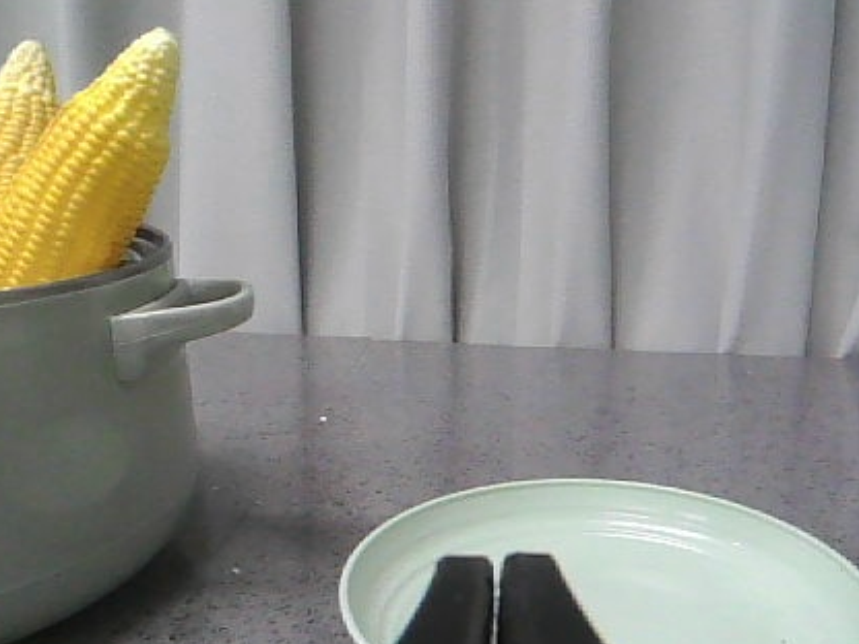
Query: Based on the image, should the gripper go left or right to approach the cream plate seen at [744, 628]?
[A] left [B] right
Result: [B]
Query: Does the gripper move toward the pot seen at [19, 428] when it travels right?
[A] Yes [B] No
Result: [B]
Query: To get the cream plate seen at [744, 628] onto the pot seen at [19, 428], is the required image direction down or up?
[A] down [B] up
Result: [B]
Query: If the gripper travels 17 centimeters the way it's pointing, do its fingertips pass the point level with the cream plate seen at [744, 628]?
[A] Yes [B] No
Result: [B]
